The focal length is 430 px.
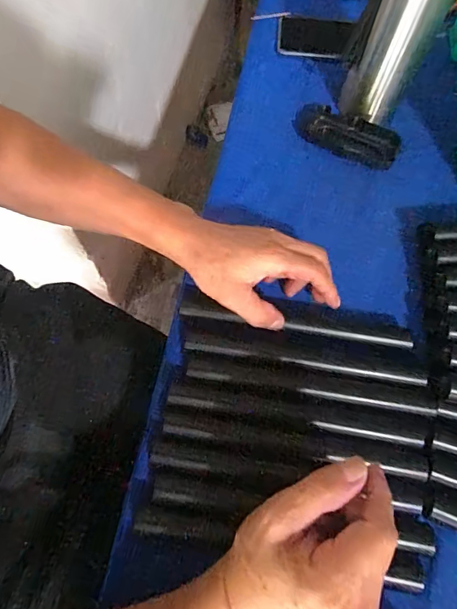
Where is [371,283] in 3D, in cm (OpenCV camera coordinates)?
(14.5, -2.4, 43.7)

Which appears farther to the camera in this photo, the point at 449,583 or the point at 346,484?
the point at 449,583

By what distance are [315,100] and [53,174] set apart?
337mm

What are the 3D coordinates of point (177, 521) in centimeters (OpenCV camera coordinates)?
(-4.0, 16.7, 34.8)

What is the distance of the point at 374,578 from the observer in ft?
0.80

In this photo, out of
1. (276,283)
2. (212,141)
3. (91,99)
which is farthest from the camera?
(212,141)

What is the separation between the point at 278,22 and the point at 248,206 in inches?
12.05

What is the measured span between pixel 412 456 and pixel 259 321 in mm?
169

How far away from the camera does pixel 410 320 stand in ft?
1.36

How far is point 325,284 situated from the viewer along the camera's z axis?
37.9 cm

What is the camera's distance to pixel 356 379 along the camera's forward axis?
39.5 cm

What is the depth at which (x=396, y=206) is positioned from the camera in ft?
1.57

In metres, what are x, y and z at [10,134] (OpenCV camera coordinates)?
(-0.190, -0.149, 0.358)

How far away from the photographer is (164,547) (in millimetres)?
339

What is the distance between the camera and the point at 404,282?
427 mm

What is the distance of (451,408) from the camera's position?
38.7 centimetres

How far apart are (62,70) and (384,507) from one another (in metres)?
0.66

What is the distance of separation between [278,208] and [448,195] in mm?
193

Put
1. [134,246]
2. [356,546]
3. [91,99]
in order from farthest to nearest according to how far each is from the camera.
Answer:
[134,246] → [91,99] → [356,546]

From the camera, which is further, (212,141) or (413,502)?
(212,141)

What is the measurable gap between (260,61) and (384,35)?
195 mm

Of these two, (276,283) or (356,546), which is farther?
(276,283)

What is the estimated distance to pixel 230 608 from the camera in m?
0.28
